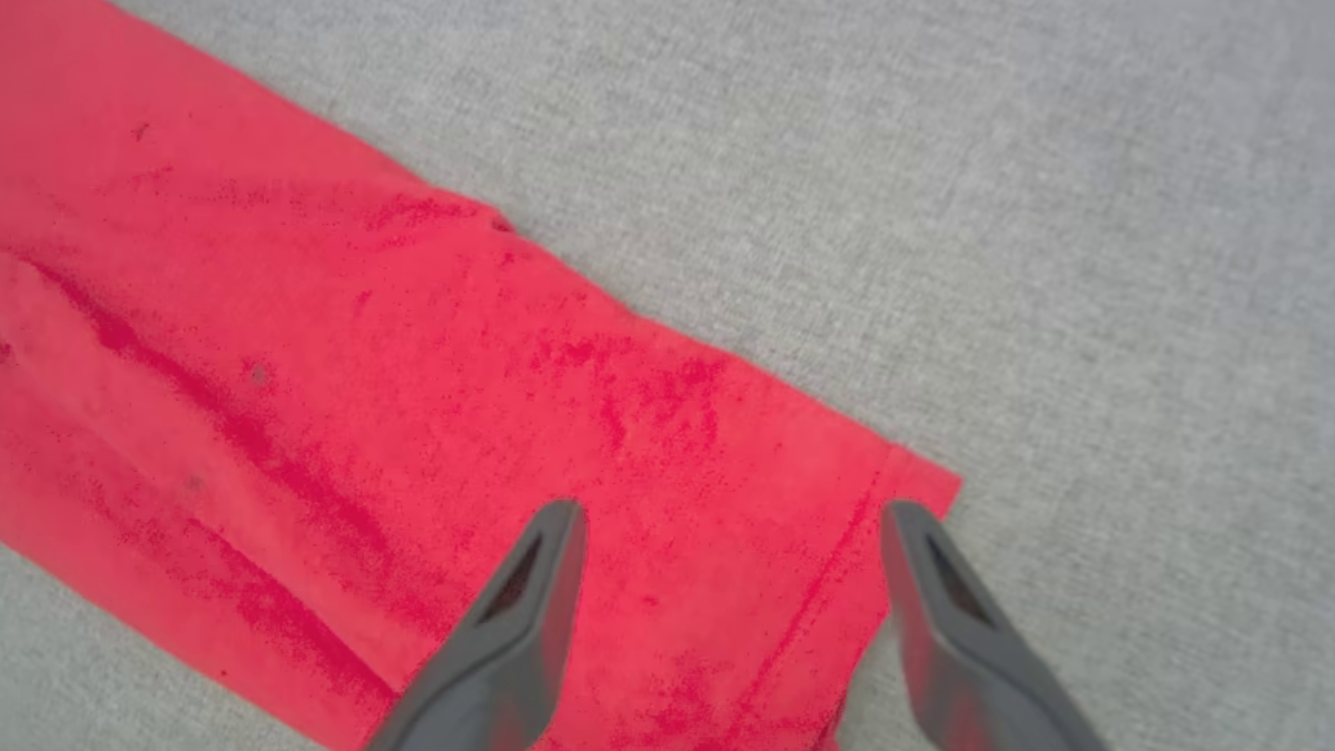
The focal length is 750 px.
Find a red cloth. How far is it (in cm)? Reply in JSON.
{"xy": [211, 353], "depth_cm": 20.2}
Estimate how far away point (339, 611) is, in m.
0.182
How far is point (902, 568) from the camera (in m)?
0.098
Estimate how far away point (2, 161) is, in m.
0.225
